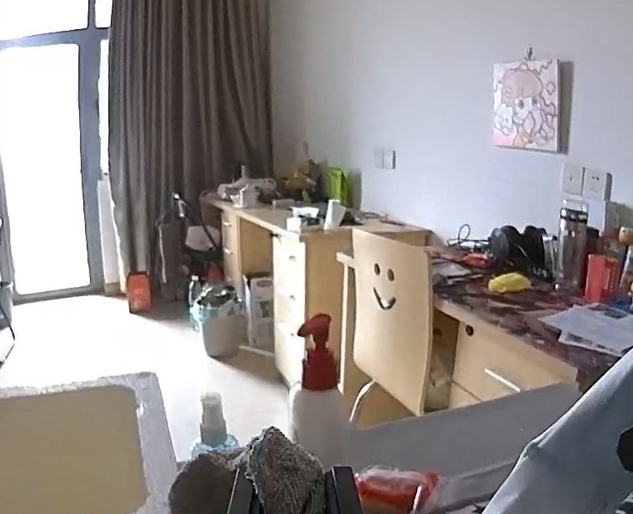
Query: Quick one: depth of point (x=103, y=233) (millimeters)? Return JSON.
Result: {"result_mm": 3563}
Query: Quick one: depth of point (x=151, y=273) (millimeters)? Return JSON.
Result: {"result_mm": 3445}
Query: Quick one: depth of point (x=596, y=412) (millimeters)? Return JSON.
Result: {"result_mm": 168}
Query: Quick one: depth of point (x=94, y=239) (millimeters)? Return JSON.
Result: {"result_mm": 3558}
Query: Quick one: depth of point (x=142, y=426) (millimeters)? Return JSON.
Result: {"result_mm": 273}
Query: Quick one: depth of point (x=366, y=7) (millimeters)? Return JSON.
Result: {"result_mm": 2379}
